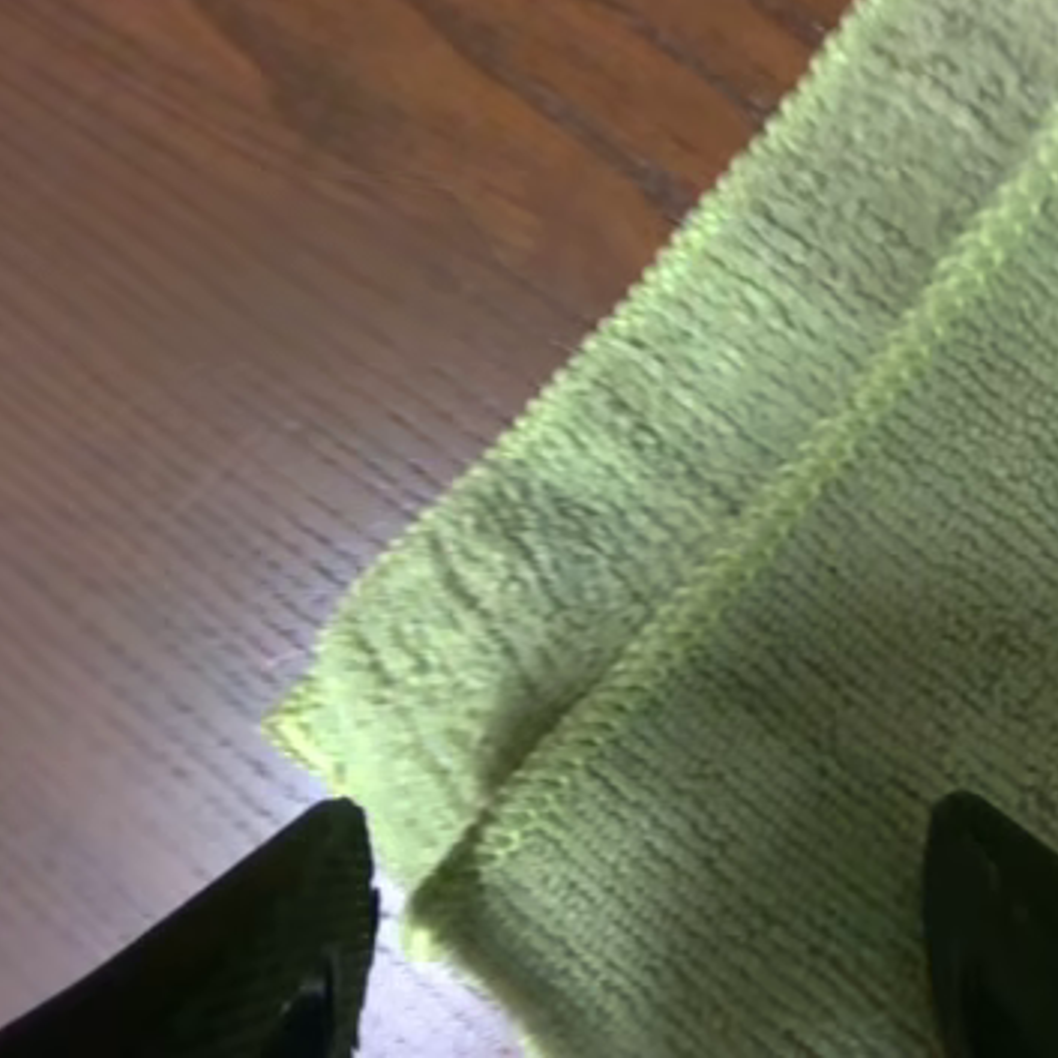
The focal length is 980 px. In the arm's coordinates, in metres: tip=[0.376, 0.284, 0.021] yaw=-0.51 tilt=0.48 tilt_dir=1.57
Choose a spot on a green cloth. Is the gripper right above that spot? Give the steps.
Green cloth: at (1041, 490)
Where the gripper would land: (686, 793)
Error right in the image ≈ 0.041 m
Error up in the image ≈ 0.038 m
Image right, in the arm's axes = (cos(yaw), sin(yaw)) = (cos(-0.51), sin(-0.51)) = (0.873, -0.488)
Image up, in the arm's axes = (-sin(yaw), cos(yaw)) = (0.488, 0.873)
Move = error right × image right + error up × image up = 0.041 × (0.873, -0.488) + 0.038 × (0.488, 0.873) = (0.054, 0.013) m
Target = tip + move = (0.376, 0.284) + (0.054, 0.013) = (0.430, 0.297) m
Distance to move = √(0.054² + 0.013²) = 0.056 m
Lined up (within 0.02 m)? 0.056 ≥ 0.02, so no
